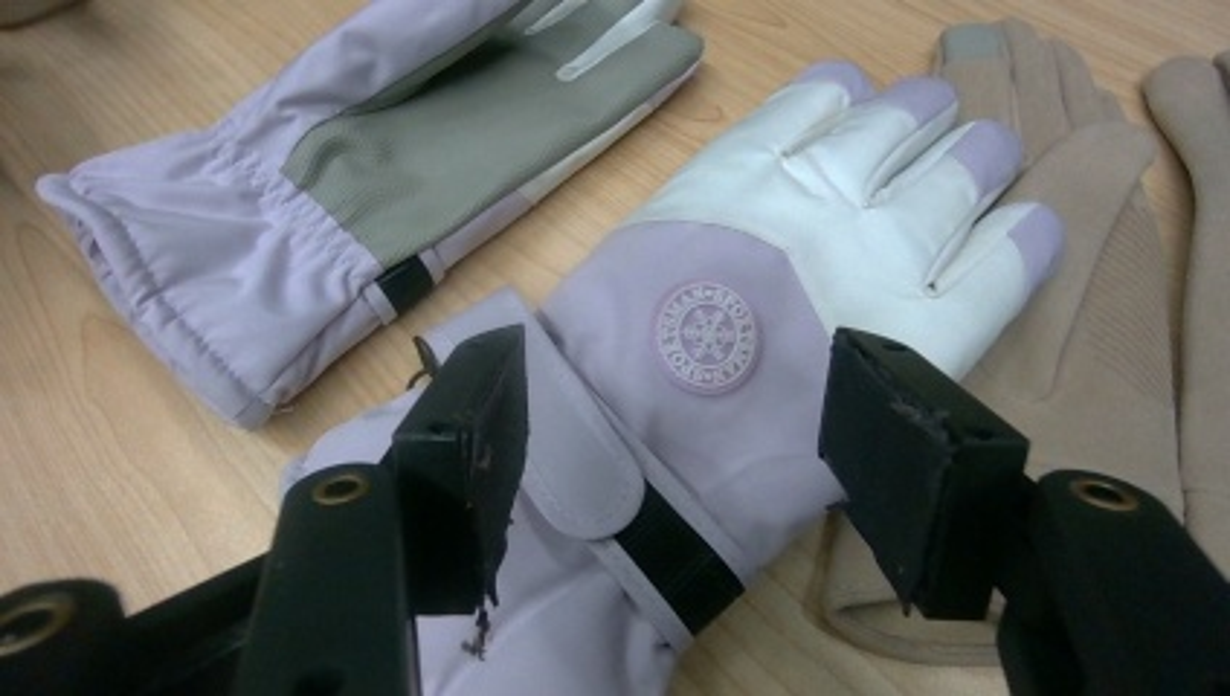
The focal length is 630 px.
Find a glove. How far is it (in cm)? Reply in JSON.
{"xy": [271, 227], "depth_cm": 19.8}
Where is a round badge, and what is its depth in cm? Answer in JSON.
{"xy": [706, 337], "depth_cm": 16.2}
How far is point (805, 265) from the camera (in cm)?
17.0
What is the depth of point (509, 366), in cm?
9.1
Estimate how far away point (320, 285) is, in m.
0.19
